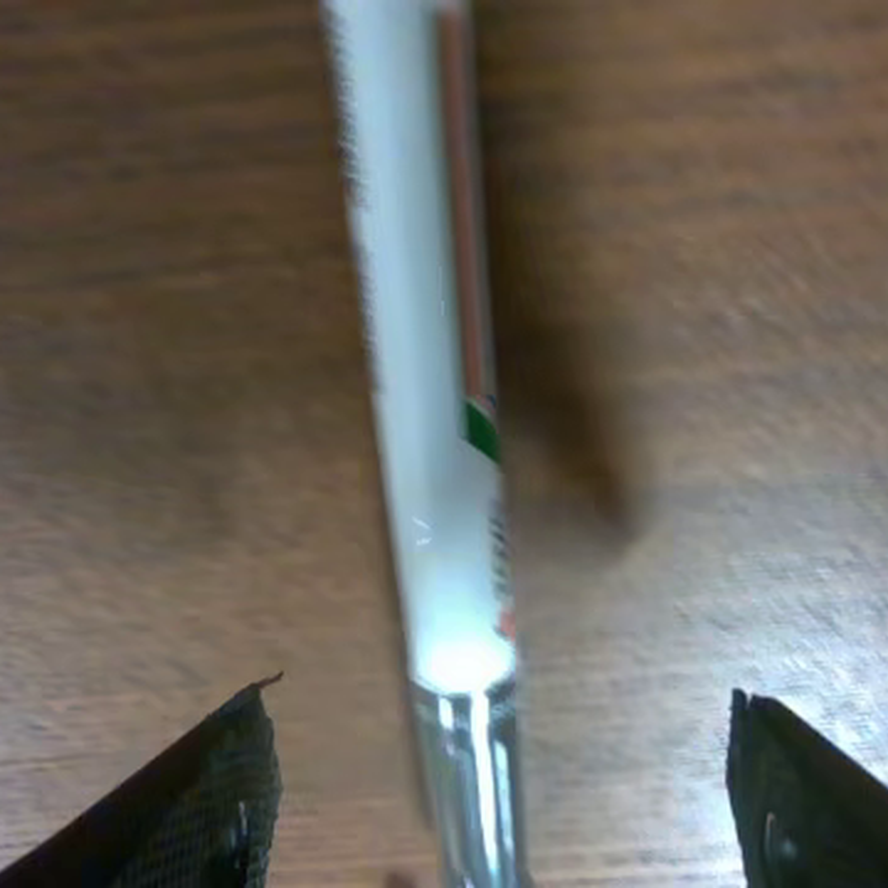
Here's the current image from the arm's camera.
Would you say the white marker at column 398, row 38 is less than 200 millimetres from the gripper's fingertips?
Yes
